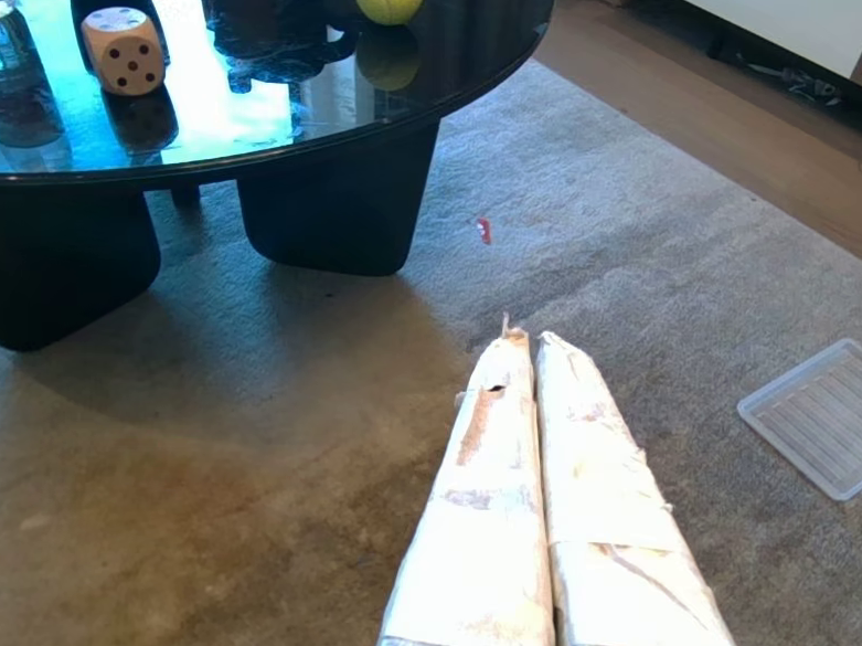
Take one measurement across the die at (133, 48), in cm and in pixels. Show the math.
Real span: about 5.1 cm
Edge pixels: (92, 60), (158, 41)
Apparent span = sqrt((158 - 92)^2 + (60 - 41)^2) = 69 px
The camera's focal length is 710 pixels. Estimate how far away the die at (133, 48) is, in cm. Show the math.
Depth = focal length * real span / apparent span = 710 * 5.1 / 69 = 52.5 cm
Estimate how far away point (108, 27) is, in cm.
53.7
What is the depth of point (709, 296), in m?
1.15
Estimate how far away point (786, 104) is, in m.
1.64
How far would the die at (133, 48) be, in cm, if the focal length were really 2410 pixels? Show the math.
Depth = focal length * real span / apparent span = 2410 * 5.1 / 69 = 178.1 cm
